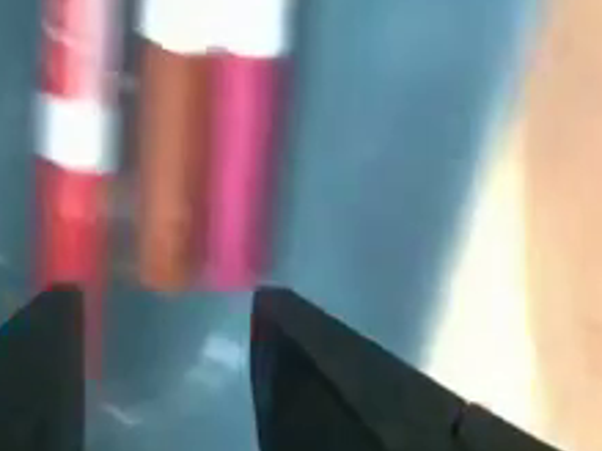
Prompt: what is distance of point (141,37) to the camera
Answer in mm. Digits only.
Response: 146

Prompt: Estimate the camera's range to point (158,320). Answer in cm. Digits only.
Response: 17.3

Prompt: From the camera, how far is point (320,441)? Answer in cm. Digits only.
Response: 8.6

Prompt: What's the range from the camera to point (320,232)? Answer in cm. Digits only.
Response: 18.0

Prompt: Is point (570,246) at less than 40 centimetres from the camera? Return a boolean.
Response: true

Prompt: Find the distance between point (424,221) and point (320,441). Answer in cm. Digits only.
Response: 10.5

